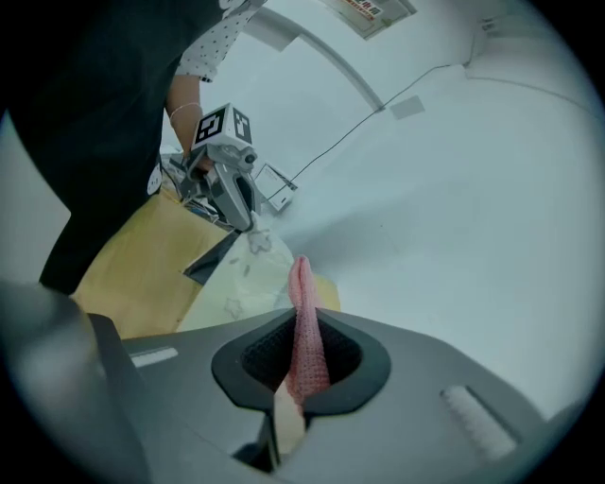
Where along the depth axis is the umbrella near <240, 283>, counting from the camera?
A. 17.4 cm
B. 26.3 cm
A. 17.4 cm
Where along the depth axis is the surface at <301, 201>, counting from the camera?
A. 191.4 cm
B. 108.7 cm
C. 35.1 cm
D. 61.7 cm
B. 108.7 cm
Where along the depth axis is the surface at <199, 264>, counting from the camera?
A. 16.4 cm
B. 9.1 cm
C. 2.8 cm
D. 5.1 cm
A. 16.4 cm
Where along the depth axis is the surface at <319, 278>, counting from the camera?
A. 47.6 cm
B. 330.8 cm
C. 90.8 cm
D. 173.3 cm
A. 47.6 cm
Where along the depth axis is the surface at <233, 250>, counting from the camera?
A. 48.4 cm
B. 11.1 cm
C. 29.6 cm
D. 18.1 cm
D. 18.1 cm
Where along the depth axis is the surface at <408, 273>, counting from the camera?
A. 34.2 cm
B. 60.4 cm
A. 34.2 cm
